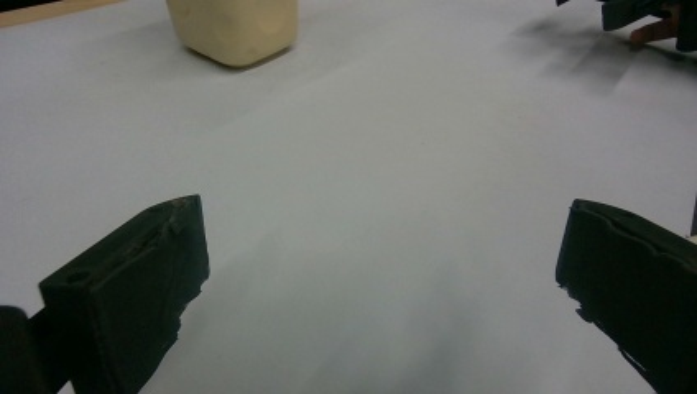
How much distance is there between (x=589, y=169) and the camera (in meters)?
0.234

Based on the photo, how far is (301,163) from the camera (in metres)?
0.216

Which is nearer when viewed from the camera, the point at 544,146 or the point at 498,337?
the point at 498,337

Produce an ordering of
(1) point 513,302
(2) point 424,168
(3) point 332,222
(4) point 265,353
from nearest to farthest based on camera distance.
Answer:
1. (4) point 265,353
2. (1) point 513,302
3. (3) point 332,222
4. (2) point 424,168

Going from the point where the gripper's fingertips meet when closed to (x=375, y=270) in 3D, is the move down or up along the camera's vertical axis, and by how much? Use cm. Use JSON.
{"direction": "down", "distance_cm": 2.7}

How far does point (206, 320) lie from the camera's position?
0.481 feet

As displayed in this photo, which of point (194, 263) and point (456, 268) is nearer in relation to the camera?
point (194, 263)

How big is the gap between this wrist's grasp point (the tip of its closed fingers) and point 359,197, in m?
0.087

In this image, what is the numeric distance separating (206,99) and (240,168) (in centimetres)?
7.9

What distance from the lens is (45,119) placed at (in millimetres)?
225

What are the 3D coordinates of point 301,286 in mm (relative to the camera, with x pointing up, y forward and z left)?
(-40, 161, 21)

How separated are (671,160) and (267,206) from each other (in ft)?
0.913

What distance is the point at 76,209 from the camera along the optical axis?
179 millimetres

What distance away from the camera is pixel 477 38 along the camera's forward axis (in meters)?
0.363

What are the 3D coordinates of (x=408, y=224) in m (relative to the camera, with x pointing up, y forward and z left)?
(-0.014, 0.190, -0.032)

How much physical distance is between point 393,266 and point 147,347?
12.3cm

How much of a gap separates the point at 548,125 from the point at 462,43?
0.448ft

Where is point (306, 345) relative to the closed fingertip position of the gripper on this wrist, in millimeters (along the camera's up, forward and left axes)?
(-52, 30, 27)

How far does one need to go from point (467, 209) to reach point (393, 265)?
0.196 feet

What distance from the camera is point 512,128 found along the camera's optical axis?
259mm

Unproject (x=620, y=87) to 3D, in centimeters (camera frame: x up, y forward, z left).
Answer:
(9.8, 31.5, -24.2)

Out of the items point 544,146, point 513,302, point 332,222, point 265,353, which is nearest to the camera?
point 265,353

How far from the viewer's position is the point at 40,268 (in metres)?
0.156

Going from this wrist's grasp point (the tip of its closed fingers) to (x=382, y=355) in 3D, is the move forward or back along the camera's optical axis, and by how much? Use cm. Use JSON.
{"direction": "forward", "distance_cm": 3.0}

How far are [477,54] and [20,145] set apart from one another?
0.356 metres

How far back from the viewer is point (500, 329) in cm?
15.5

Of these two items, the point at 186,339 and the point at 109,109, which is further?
the point at 109,109
